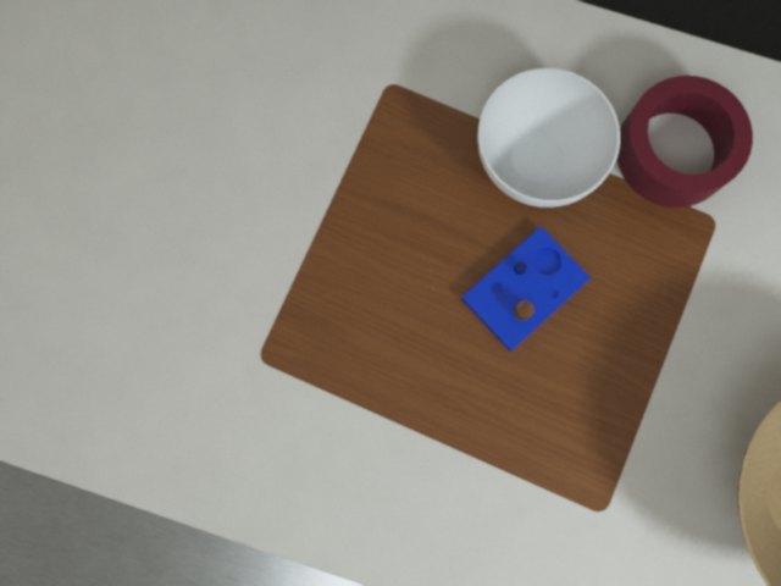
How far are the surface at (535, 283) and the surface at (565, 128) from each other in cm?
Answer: 15.1
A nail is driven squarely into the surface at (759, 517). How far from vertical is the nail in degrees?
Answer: 53
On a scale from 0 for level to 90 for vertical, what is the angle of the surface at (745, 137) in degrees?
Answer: 0
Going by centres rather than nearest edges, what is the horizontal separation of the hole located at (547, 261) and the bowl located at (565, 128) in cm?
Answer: 10.2
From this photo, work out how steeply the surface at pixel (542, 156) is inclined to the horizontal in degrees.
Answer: 0
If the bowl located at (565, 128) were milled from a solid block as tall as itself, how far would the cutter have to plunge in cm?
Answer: 5.7
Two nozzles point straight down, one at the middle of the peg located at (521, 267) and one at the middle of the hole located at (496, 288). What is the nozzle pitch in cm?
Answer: 2.8
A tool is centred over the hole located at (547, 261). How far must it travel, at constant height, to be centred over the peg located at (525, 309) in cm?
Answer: 5.2
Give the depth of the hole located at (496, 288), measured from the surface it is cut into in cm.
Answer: 0.4
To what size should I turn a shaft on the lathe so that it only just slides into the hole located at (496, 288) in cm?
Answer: 1.0
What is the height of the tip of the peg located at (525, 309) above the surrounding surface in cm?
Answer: 1.7
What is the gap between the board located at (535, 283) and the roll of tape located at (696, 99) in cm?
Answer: 9.1
